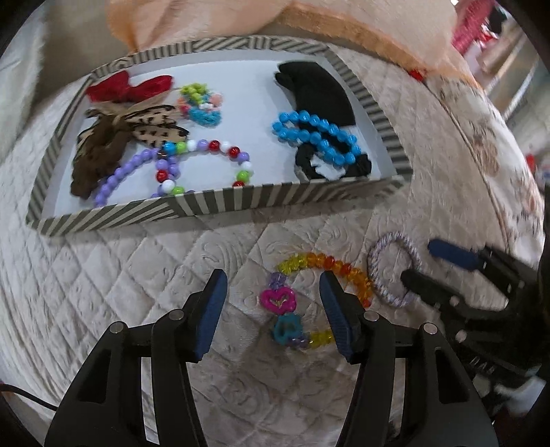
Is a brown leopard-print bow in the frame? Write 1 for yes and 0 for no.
1
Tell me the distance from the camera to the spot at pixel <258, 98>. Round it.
7 in
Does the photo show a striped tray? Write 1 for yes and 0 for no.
1
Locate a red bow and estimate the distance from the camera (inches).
<131, 88>, 6 in
